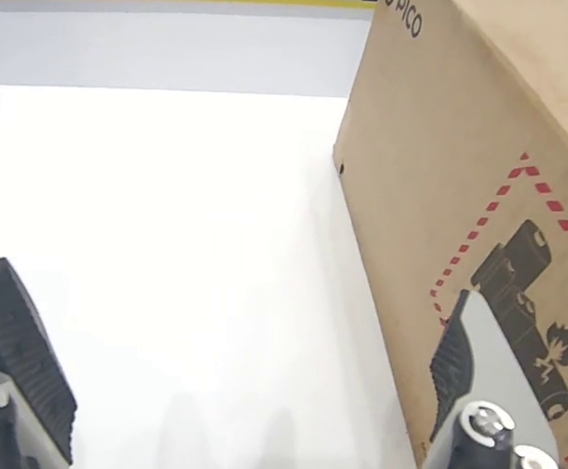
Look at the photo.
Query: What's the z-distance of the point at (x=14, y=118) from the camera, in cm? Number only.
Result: 35.9
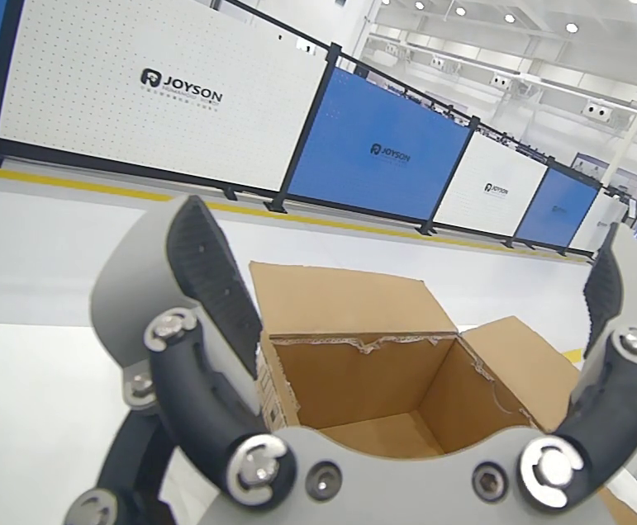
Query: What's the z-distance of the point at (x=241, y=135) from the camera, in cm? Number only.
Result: 254.0
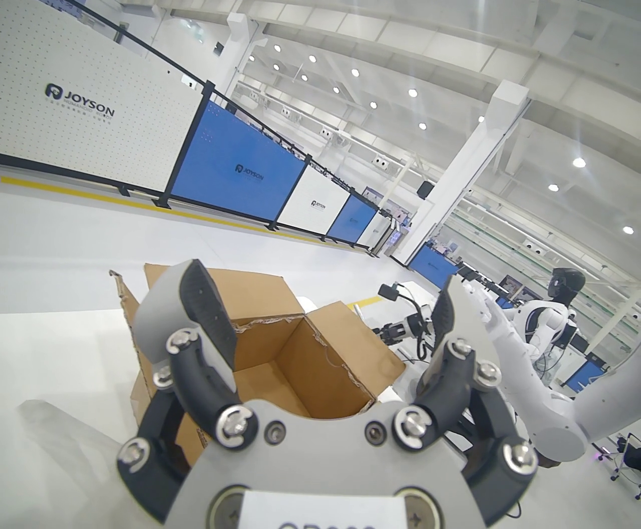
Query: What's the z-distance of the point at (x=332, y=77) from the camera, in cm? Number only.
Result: 782.9
